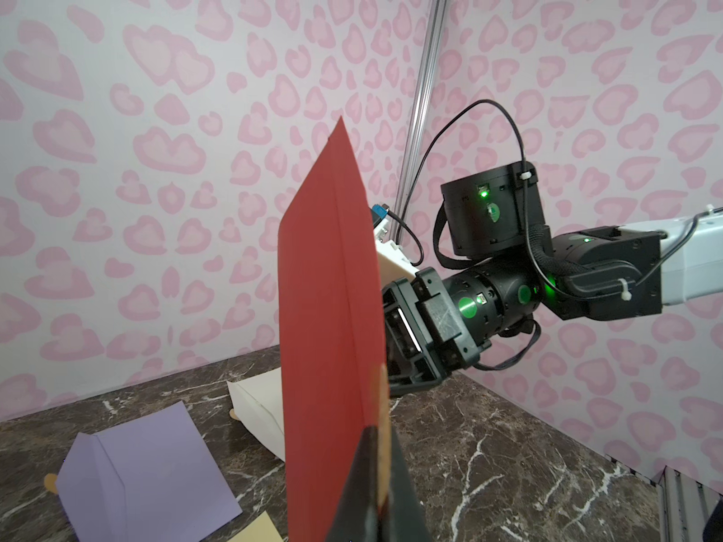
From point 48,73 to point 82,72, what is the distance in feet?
0.111

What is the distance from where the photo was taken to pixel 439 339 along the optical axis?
0.598 ft

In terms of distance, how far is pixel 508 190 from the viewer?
0.720ft

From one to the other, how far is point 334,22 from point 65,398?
2.604 feet

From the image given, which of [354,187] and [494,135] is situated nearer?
[354,187]

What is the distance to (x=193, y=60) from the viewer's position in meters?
0.496

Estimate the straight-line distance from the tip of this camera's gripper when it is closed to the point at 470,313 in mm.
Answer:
136

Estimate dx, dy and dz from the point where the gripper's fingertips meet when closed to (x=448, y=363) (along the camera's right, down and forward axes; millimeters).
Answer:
(49, 4, 93)

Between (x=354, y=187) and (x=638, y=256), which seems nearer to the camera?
(x=354, y=187)

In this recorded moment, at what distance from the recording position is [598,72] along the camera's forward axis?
0.595 m

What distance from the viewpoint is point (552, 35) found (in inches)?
25.30

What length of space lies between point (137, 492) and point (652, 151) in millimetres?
956

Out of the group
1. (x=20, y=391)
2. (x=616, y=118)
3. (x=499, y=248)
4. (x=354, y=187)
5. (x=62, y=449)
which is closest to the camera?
(x=354, y=187)

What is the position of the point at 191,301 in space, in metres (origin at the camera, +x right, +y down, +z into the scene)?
(-0.318, 0.053, 0.592)

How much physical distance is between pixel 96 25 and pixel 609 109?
0.869m

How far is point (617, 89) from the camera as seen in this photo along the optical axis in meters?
0.577

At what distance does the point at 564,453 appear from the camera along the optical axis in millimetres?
539

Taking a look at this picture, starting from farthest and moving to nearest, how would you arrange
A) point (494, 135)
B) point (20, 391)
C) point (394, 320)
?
point (494, 135) > point (20, 391) > point (394, 320)

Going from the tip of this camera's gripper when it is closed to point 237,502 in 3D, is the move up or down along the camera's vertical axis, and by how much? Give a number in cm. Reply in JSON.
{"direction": "down", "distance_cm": 21.4}

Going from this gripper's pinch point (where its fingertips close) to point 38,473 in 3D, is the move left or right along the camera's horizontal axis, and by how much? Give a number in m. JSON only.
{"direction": "left", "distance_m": 0.380}

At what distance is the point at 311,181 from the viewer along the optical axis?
139 millimetres

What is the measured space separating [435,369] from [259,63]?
602 millimetres

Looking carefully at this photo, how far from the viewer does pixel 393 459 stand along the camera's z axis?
0.253 feet

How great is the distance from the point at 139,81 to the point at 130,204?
0.169m

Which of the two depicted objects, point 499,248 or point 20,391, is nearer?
point 499,248

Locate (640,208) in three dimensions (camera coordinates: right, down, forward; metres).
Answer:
(0.552, -0.116, 0.567)

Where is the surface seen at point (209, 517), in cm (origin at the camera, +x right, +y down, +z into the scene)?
(-17.2, 26.5, 35.9)
